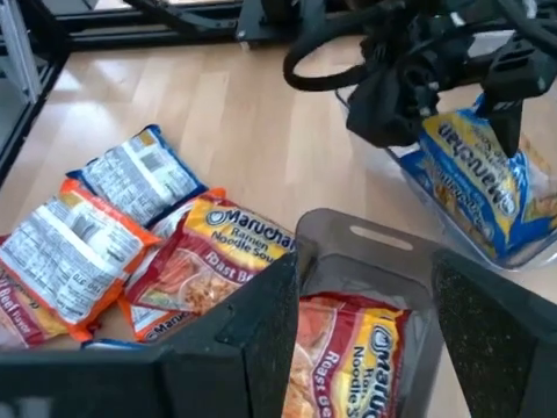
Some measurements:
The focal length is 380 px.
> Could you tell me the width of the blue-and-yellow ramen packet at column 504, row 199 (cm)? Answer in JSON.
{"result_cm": 9.9}
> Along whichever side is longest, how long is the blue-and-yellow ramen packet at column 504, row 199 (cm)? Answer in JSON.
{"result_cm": 14.7}
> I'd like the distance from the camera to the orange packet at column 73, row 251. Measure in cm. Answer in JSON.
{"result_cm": 35.3}
